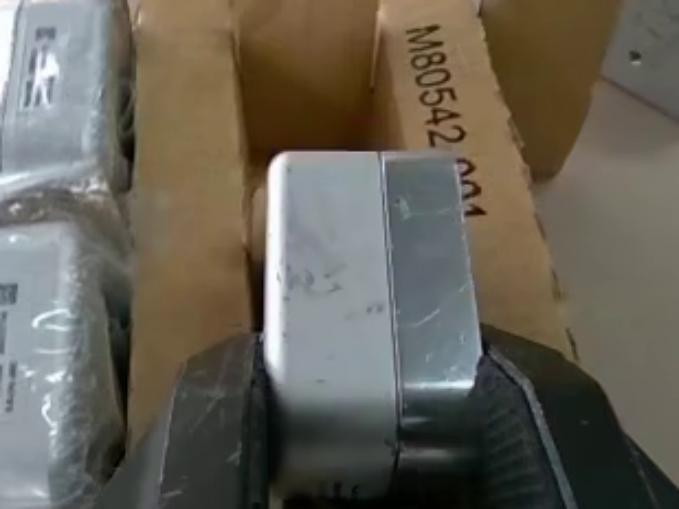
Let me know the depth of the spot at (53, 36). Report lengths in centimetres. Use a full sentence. The depth of the spot at (53, 36) is 13.0 cm.
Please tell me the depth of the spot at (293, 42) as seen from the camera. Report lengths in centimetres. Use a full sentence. The camera is separated from the spot at (293, 42) by 15.6 cm.
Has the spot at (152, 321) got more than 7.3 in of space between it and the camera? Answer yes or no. no
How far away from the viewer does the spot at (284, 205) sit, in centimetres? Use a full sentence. From the viewpoint of this photo, the spot at (284, 205) is 10.0 cm away.
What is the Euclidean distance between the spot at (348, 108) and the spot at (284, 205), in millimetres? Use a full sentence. The distance from the spot at (348, 108) to the spot at (284, 205) is 71 mm.
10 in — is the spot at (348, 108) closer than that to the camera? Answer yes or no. yes
